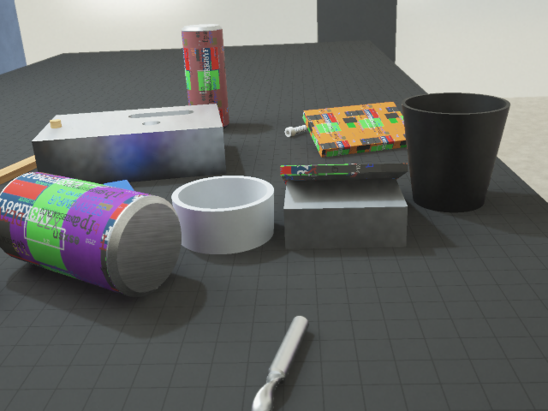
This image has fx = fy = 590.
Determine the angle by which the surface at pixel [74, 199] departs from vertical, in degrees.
64
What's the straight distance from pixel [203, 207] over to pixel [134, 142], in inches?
6
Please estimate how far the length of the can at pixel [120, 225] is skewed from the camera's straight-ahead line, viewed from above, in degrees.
57
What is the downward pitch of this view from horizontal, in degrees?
21
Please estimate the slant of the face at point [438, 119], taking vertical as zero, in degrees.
9
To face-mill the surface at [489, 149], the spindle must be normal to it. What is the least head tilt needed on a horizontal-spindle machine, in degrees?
9
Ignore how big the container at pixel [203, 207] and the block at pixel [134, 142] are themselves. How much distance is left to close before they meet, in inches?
4
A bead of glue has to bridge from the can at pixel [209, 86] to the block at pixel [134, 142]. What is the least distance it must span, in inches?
3
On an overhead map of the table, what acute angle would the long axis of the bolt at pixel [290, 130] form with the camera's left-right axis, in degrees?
43
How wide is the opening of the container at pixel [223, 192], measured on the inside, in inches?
3
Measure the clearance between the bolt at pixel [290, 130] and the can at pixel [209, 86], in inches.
4
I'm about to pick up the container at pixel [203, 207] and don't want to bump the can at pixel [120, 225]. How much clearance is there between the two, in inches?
1
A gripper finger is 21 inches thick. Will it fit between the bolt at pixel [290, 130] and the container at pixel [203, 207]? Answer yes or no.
No
